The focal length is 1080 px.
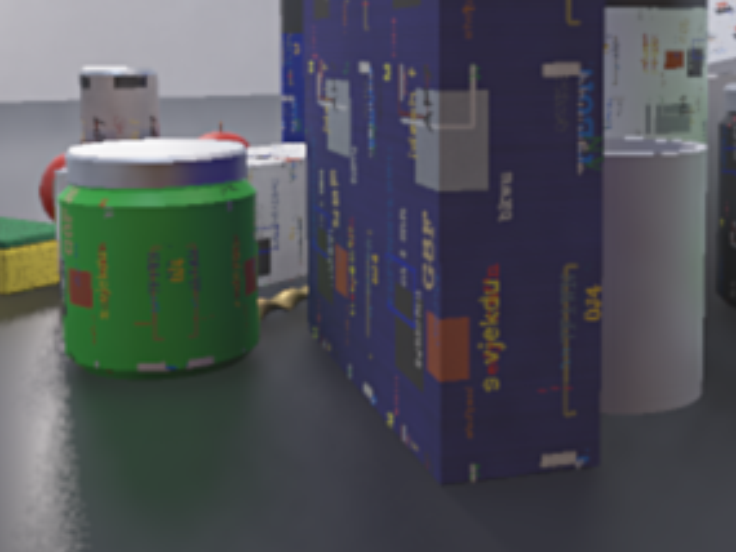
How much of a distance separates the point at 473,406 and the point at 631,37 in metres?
0.236

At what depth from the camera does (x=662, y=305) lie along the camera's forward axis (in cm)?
40.8

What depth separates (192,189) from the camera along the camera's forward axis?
17.68 inches

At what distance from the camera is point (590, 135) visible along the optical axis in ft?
1.114

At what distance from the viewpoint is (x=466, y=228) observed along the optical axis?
1.098 ft

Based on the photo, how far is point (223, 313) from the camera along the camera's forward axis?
46.3cm

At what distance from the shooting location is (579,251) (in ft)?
1.137

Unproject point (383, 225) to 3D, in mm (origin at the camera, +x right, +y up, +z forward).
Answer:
(6, 19, 393)

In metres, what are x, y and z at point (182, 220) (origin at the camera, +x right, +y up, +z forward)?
(-0.076, 0.023, 0.444)

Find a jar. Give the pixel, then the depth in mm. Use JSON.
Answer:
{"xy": [158, 259], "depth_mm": 445}

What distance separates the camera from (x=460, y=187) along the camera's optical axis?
1.088ft

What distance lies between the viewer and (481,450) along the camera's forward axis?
0.351m

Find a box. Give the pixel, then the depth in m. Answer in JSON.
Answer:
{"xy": [463, 3], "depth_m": 0.320}
